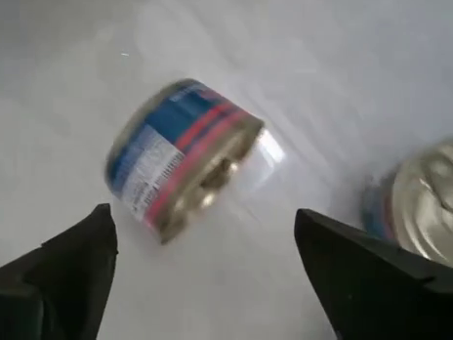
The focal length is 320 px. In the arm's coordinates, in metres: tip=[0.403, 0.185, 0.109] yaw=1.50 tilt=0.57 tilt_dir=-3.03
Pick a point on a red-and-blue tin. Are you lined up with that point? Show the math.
Red-and-blue tin: at (181, 159)
Where the gripper would land: (214, 223)
Offset right in the picture ≈ -0.012 m
Offset up in the picture ≈ 0.022 m
Picture right, in the arm's axes = (cos(yaw), sin(yaw)) = (cos(1.50), sin(1.50)) = (0.071, 0.997)
Picture up, in the arm's axes = (-sin(yaw), cos(yaw)) = (-0.997, 0.071)
Move = offset right × picture right + offset up × picture up = -0.012 × (0.071, 0.997) + 0.022 × (-0.997, 0.071) = (-0.023, -0.010) m
Target = tip + move = (0.403, 0.185) + (-0.023, -0.010) = (0.380, 0.175) m
Length of the move = √((-0.023)² + (-0.010)²) = 0.025 m
Lined up (within 0.02 m)? 0.025 ≥ 0.02, so no
